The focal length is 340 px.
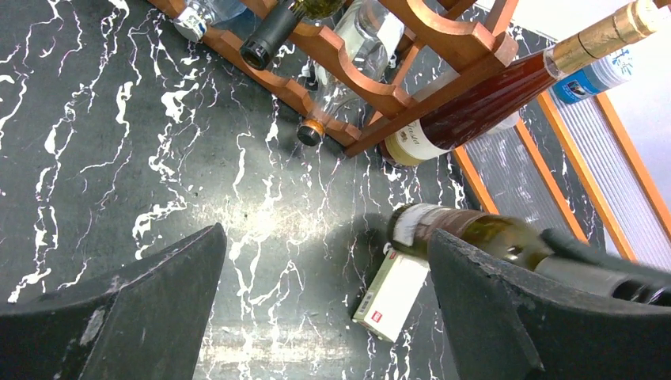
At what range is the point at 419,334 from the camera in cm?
49.2

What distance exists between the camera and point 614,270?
195mm

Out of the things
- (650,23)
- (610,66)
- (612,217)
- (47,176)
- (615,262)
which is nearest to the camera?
(615,262)

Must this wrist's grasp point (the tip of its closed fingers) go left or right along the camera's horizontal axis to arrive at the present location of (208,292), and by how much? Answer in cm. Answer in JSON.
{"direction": "left", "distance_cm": 4.4}

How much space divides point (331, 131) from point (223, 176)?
155mm

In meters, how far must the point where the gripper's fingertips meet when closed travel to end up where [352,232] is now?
0.333

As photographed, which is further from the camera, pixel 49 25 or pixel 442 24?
pixel 49 25

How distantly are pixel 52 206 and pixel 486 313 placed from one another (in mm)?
416

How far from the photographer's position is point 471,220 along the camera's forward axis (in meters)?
0.293

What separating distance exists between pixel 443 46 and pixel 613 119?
0.407 m

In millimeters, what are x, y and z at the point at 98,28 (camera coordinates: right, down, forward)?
(-270, -192, 395)

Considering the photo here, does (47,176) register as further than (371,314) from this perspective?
No

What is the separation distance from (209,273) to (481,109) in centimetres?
33.4

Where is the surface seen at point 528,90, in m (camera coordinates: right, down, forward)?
(0.192, -0.099, 0.325)

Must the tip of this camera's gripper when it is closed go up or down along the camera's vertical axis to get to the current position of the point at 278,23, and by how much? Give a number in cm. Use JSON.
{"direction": "up", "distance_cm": 17.6}

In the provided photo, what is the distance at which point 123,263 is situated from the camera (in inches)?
14.32

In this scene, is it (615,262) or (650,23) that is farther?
(650,23)

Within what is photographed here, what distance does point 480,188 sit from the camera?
21.98 inches

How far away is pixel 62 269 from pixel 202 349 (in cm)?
16.6

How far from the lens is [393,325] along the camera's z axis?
43.9 cm

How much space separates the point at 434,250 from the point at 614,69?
0.439 meters

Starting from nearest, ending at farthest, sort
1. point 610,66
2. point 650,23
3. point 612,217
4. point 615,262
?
point 615,262 < point 650,23 < point 610,66 < point 612,217

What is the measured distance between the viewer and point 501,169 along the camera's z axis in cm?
61.8

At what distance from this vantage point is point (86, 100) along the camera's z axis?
14.86 inches

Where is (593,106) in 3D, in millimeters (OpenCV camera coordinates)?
(392, -129, 501)

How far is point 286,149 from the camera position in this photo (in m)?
0.462

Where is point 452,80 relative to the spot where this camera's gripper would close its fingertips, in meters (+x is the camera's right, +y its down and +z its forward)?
(0.111, -0.117, 0.150)
